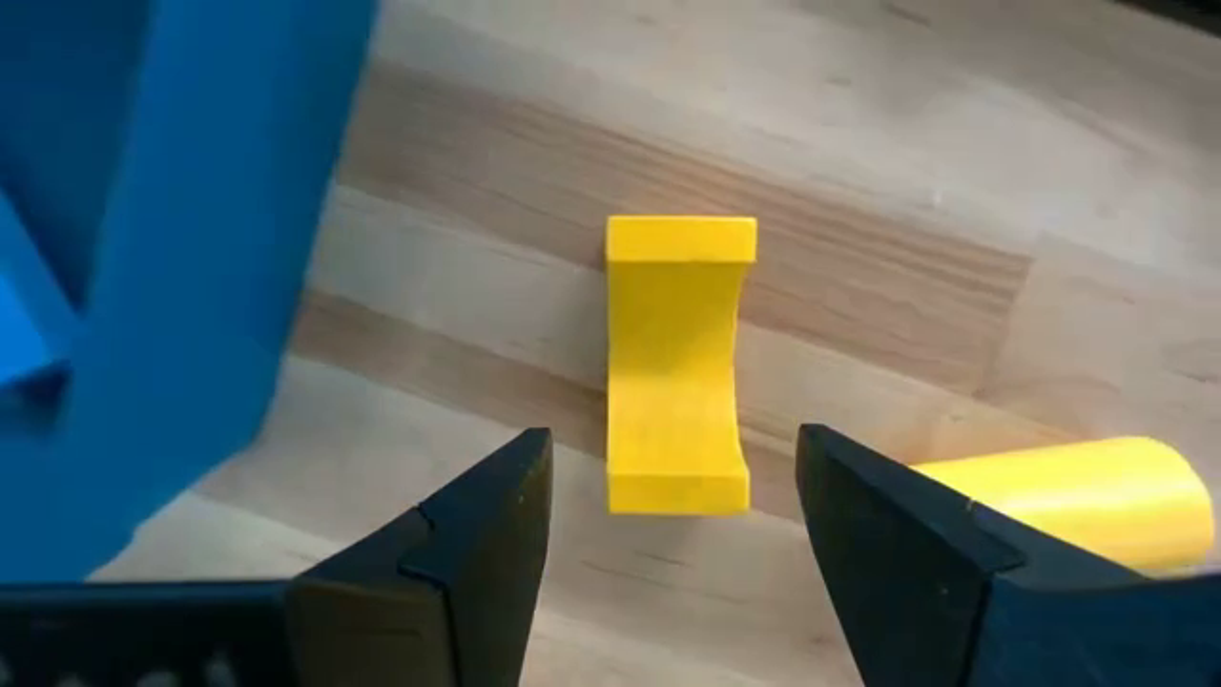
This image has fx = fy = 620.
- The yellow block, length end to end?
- 2.4 inches.
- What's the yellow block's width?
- 1.2 inches.
